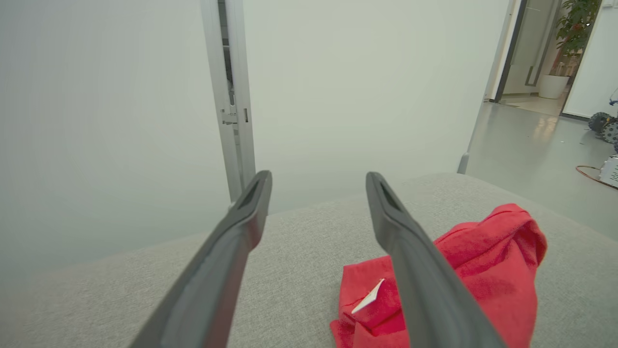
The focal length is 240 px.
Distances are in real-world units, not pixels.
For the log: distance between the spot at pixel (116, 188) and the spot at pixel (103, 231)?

0.123 m

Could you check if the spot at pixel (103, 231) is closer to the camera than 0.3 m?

no

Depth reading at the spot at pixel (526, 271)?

0.149 m

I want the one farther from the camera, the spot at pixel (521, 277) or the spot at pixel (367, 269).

the spot at pixel (367, 269)

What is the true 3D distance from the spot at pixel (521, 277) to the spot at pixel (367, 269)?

0.120 m

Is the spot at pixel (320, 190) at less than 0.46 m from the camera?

no

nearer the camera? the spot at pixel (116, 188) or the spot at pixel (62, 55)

the spot at pixel (62, 55)

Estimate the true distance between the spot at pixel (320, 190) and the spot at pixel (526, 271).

0.642 m

